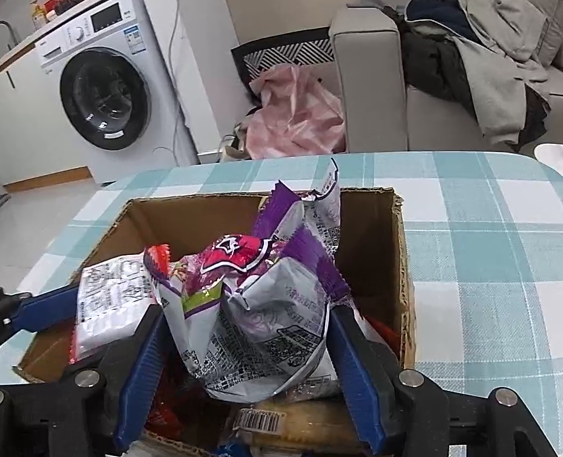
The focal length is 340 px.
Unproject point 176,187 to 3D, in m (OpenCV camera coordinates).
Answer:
(-0.143, -0.057, 0.448)

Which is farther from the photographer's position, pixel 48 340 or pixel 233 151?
pixel 233 151

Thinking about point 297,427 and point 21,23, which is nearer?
point 297,427

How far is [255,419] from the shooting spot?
138 millimetres

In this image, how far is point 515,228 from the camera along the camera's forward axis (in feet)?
0.899

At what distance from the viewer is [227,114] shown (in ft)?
4.911

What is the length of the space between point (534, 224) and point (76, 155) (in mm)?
2107

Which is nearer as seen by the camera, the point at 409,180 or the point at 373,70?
the point at 409,180

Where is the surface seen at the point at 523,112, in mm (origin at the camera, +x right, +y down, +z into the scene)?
(676, -313, 722)

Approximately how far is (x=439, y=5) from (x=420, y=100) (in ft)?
1.601

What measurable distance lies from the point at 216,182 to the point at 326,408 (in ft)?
1.135

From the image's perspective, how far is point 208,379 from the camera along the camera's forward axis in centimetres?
9.5

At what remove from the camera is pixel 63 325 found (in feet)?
0.584

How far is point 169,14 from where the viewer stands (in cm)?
107.3

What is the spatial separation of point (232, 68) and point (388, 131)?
0.962m

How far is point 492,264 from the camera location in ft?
0.828

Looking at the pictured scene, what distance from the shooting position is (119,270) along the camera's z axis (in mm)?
173
